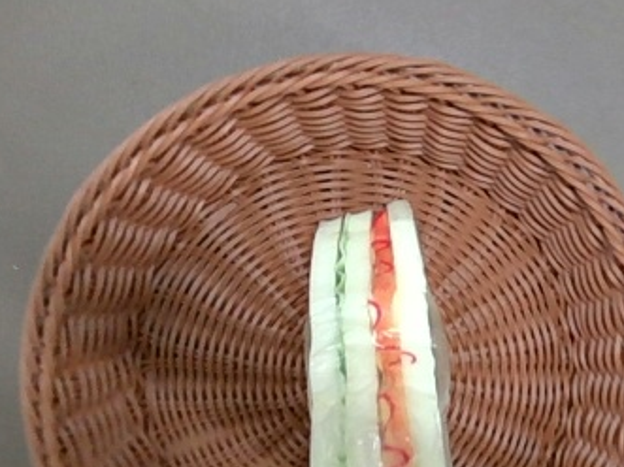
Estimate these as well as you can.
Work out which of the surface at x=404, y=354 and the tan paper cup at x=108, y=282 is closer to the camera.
This image doesn't seem to have a tan paper cup in it.

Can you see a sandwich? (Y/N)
Y

